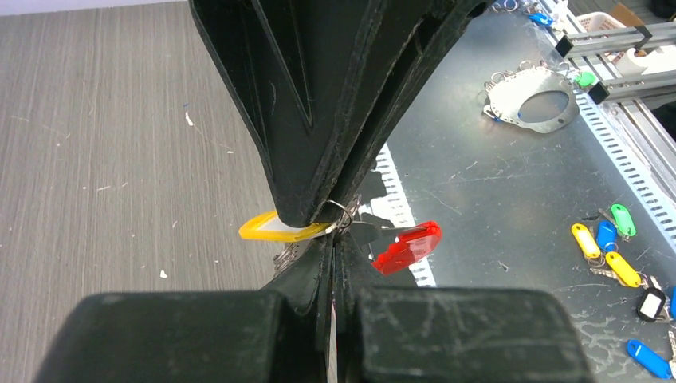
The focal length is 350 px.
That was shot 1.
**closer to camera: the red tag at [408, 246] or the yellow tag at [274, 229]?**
the yellow tag

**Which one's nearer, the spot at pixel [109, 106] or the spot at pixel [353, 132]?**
the spot at pixel [353, 132]

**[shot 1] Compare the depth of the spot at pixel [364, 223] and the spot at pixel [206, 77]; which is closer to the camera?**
the spot at pixel [364, 223]

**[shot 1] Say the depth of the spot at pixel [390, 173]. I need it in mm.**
489 mm

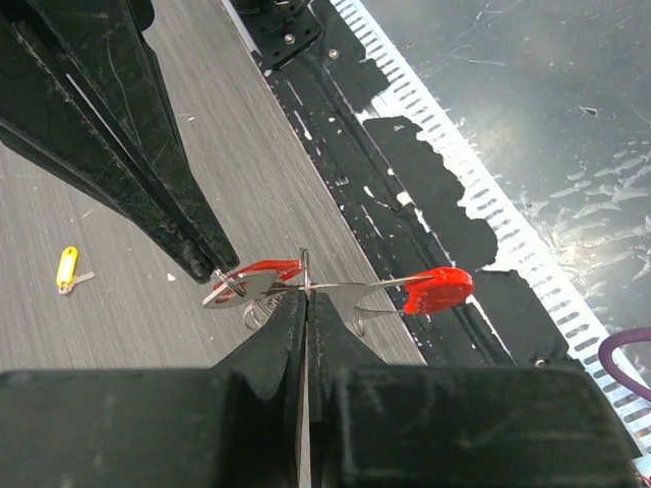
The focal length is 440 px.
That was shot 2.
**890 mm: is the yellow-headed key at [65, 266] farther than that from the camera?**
no

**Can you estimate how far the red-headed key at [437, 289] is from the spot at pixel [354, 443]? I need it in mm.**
149 mm

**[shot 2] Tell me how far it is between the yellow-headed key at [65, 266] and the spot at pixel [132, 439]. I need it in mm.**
556 mm

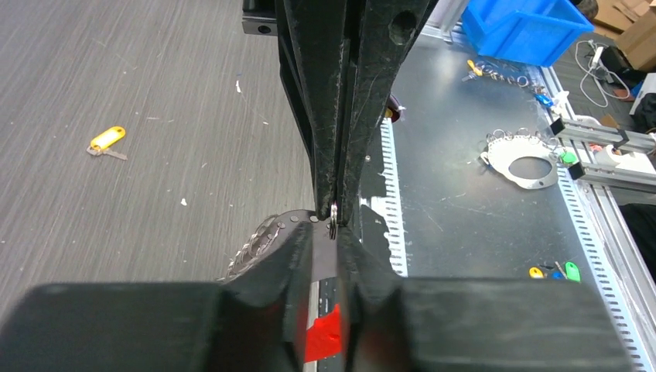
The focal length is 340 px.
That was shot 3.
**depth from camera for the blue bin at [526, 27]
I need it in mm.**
719 mm

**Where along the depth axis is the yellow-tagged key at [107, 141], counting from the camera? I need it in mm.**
467 mm

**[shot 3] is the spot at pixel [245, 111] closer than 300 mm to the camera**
no

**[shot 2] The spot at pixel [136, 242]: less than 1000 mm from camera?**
yes

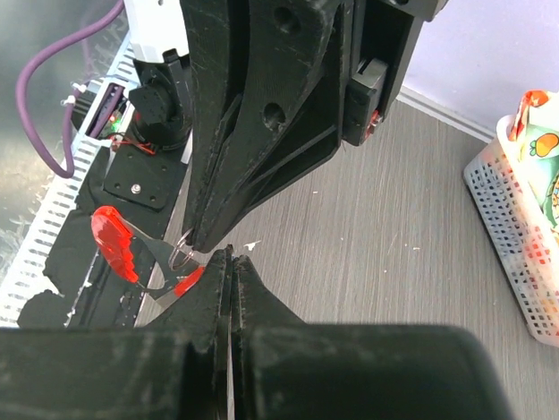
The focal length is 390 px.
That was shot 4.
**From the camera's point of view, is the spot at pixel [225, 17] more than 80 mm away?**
yes

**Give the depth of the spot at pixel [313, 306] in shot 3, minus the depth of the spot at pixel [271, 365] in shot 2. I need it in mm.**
346 mm

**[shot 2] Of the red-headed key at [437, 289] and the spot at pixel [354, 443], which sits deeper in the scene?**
the red-headed key at [437, 289]

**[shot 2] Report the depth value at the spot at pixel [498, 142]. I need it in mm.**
386 mm

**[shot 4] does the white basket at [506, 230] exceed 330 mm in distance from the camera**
yes

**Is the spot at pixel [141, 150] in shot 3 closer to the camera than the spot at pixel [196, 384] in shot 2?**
no

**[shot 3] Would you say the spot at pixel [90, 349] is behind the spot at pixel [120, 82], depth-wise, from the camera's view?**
no

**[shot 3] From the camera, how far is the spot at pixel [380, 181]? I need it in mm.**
545 mm

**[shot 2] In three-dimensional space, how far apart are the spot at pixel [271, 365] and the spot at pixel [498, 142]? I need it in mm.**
361 mm

